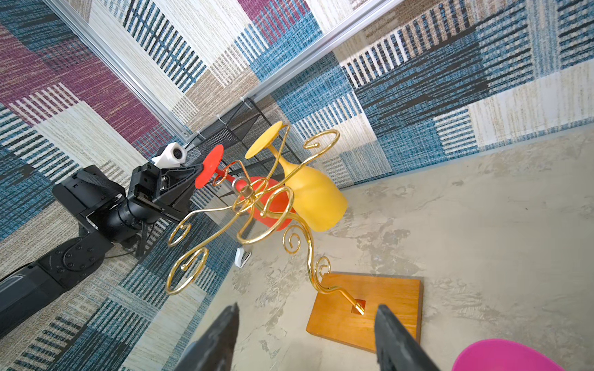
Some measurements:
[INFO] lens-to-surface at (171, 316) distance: 765 millimeters
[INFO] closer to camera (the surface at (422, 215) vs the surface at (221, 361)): the surface at (221, 361)
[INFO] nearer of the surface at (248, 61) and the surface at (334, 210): the surface at (334, 210)
